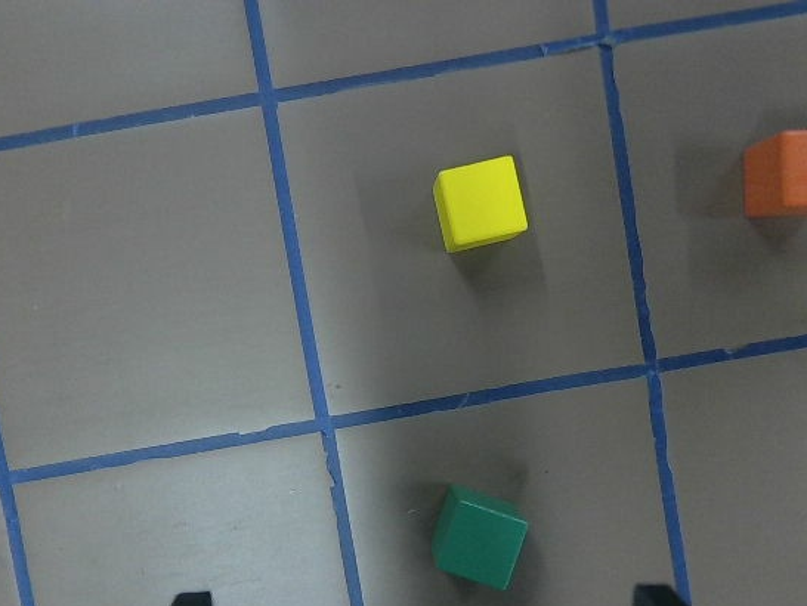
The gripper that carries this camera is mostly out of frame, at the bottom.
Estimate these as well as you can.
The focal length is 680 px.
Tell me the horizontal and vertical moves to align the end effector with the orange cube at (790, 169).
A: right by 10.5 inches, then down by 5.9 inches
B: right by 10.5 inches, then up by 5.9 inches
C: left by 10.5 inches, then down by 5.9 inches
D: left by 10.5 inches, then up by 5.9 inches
B
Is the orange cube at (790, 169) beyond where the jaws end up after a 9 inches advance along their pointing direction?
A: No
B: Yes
B
